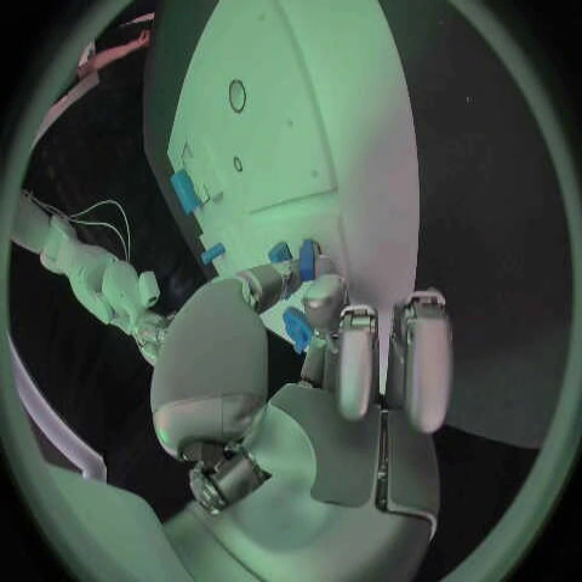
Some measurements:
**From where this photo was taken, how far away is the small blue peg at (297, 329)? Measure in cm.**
It's 22.7 cm away.

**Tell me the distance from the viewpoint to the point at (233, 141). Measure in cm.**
It's about 12.7 cm away.

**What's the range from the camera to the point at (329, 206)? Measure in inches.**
Maybe 4.6 in.

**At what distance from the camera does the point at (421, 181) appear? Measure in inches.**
About 2.8 in.

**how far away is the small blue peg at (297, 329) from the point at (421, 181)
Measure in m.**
I get 0.195 m.

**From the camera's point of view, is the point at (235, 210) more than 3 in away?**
yes

